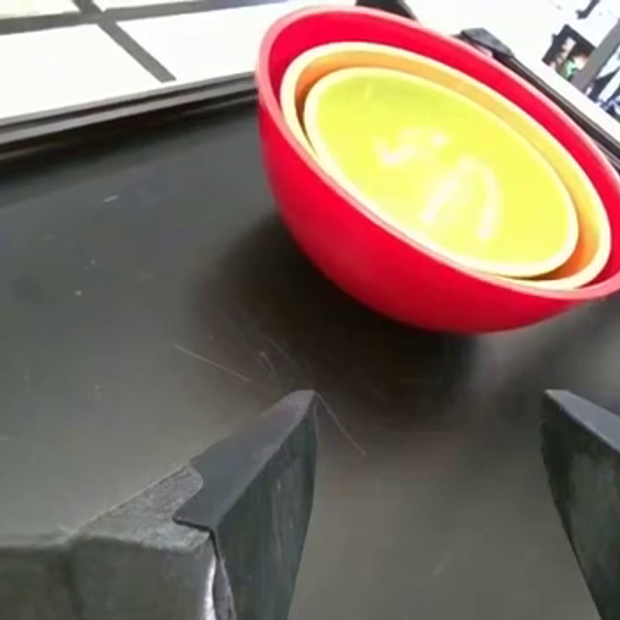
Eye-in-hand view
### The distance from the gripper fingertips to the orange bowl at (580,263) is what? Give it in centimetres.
28.3

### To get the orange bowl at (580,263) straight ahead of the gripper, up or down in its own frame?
down

